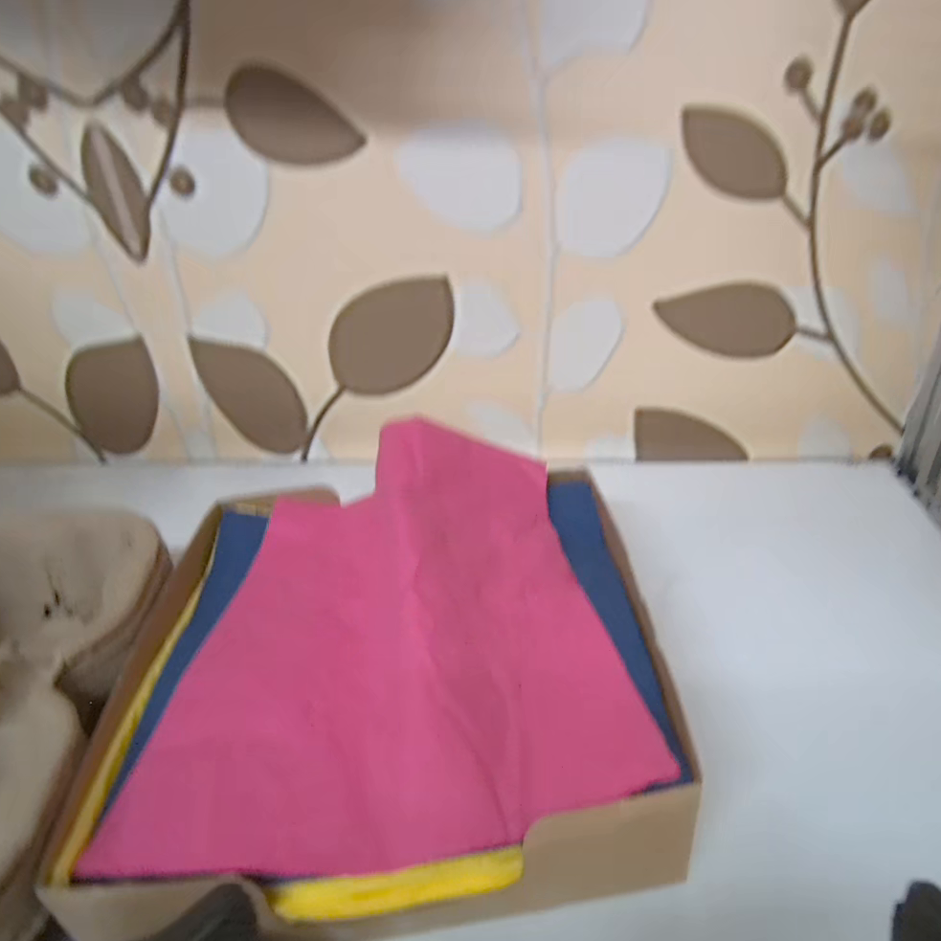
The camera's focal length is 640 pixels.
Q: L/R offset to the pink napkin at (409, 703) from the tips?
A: 0.057 m to the left
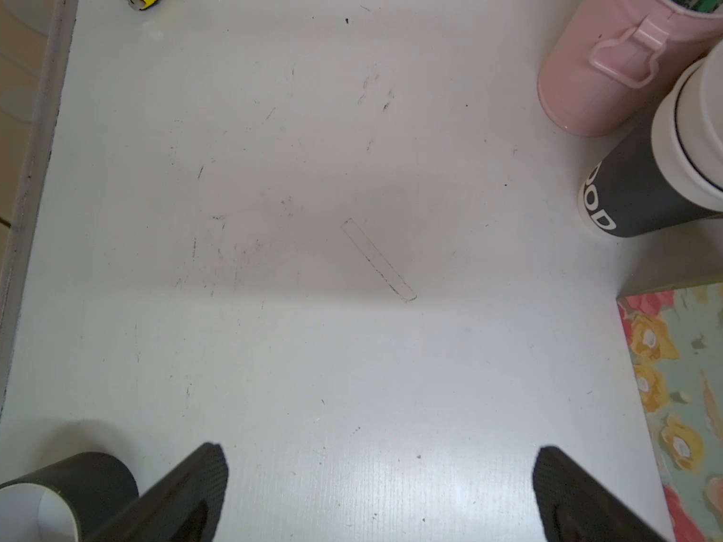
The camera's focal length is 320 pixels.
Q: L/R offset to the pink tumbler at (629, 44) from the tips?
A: 0.166 m to the right
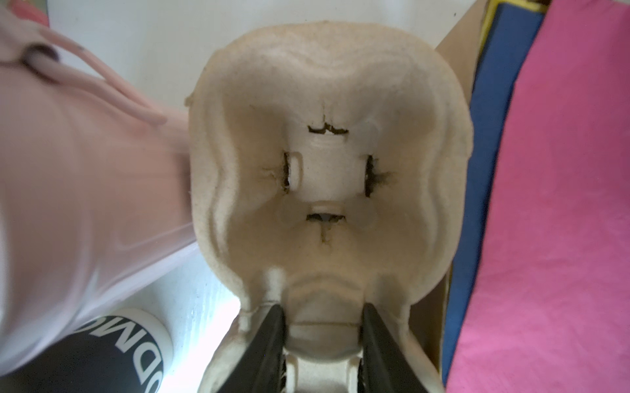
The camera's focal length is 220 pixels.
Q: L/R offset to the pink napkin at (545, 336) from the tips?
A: 0.103 m to the right
